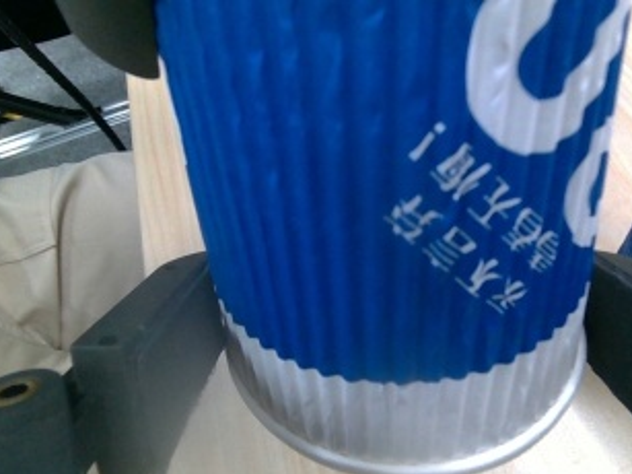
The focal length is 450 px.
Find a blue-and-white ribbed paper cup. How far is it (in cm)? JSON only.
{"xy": [396, 120], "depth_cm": 4.8}
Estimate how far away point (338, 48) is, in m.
0.045
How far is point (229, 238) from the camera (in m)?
0.065
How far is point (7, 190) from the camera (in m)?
0.363
